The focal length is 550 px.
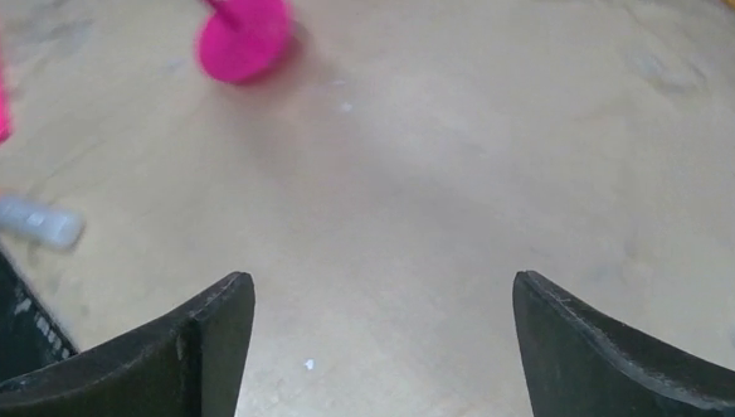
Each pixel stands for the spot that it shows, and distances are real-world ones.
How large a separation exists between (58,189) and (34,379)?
0.37m

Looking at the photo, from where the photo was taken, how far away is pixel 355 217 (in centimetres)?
33.3

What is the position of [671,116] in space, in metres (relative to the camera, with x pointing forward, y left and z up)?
(0.302, -0.171, 0.052)

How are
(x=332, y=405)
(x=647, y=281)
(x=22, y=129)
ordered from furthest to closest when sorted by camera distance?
(x=22, y=129), (x=332, y=405), (x=647, y=281)

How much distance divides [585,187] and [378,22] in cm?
18.4

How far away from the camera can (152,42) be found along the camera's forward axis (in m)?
0.44

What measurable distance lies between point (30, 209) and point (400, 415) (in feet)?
0.97

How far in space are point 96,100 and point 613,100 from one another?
37.2 centimetres

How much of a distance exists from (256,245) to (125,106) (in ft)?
0.55

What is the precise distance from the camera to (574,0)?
347 millimetres

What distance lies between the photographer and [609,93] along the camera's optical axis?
1.040 ft

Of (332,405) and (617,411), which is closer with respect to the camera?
(617,411)

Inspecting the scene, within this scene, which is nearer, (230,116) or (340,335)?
(340,335)

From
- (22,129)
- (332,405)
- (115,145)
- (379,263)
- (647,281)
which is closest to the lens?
(647,281)

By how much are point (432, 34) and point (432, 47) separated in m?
0.01

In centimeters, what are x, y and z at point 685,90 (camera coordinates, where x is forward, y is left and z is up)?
(30.5, -18.1, 6.7)

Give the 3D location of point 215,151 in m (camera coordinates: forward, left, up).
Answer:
(0.380, 0.104, 0.038)

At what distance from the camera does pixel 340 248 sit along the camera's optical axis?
32.8cm

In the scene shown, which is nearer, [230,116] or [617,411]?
[617,411]

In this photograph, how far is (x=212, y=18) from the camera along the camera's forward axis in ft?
1.29

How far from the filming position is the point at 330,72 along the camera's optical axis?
0.38m

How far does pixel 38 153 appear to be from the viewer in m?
0.43

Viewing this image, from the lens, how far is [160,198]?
37.9 cm
